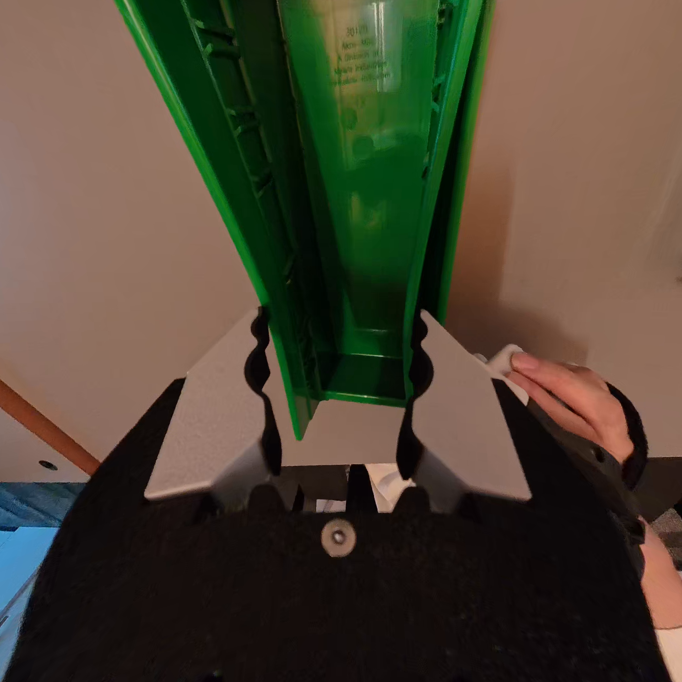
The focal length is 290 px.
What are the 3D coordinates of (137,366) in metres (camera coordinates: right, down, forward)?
(-0.282, 0.035, 0.396)

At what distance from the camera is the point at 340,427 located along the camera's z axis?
0.41m

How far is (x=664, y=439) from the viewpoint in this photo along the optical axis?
340 millimetres

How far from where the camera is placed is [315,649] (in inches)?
1.52

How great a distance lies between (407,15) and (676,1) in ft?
0.54

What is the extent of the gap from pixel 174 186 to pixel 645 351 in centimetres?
47.0

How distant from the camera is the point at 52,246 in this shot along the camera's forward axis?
1.002ft

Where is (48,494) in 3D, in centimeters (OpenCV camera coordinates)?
(-285.9, 150.2, 279.7)

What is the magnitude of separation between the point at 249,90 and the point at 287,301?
0.312 ft

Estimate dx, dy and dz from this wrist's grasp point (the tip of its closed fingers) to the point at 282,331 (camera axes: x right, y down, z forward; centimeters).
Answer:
(-3.2, 1.0, 0.2)

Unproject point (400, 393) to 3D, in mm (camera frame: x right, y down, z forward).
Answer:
(50, 44, 238)

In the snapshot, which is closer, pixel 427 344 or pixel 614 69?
pixel 427 344

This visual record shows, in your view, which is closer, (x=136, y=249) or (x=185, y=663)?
(x=185, y=663)

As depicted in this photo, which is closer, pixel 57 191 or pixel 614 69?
pixel 614 69

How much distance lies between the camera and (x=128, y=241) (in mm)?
290

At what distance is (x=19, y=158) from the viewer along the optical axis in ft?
0.84

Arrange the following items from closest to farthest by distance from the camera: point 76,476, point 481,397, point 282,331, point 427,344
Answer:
point 481,397
point 427,344
point 282,331
point 76,476

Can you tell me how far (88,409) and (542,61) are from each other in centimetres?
68.2

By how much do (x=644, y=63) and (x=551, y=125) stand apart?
0.05 metres

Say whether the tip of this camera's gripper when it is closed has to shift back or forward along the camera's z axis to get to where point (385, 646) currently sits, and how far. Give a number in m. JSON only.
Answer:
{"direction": "back", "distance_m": 0.114}

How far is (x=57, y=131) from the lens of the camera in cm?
24.0

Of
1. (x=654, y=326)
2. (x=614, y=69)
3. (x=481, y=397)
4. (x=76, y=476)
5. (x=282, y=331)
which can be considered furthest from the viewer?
(x=76, y=476)

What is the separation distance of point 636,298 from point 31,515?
5.20m

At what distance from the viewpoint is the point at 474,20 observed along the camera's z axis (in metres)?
0.08

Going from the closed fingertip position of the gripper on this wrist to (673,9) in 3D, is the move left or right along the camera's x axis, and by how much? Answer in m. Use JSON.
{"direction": "right", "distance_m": 0.187}

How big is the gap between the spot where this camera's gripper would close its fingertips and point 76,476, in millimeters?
753

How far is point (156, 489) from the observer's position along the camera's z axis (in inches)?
2.39
